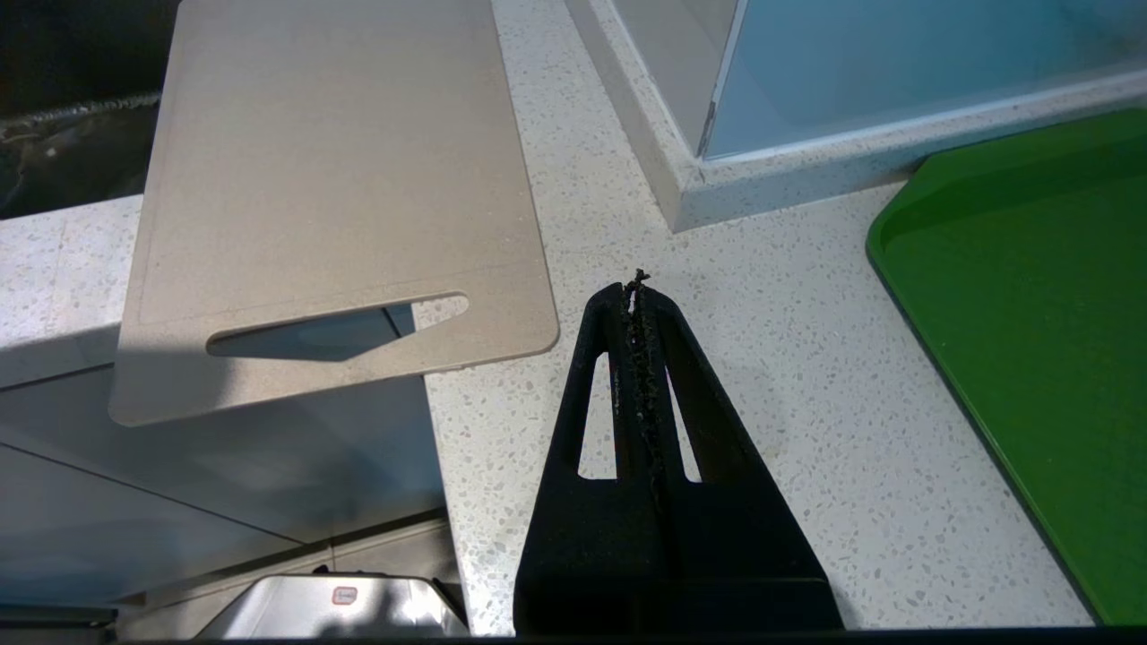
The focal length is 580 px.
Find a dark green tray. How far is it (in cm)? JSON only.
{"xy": [1031, 313], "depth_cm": 34.4}
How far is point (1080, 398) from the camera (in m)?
0.316
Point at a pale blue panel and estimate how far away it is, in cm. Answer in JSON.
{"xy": [897, 62], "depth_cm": 31.1}
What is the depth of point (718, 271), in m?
0.352
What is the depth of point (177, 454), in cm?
54.1
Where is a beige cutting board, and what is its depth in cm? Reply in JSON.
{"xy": [332, 162], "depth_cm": 38.9}
